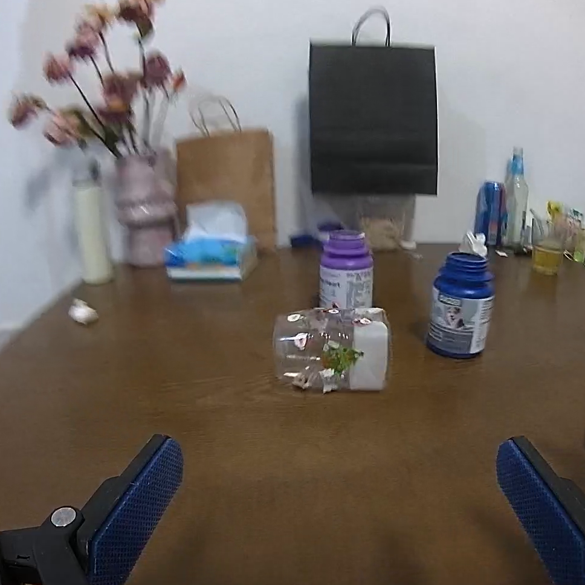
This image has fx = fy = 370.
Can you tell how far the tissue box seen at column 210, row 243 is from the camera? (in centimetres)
It's about 56.8 cm away.
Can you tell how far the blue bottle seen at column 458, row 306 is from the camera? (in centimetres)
It's about 33.5 cm away.
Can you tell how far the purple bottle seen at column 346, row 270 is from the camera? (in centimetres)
It's about 40.3 cm away.
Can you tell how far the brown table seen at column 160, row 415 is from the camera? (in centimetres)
It's about 26.7 cm away.
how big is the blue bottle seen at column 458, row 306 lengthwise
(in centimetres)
My estimate is 10.2 cm.
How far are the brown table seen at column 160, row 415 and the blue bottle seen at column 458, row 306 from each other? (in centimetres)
About 27.8 cm.
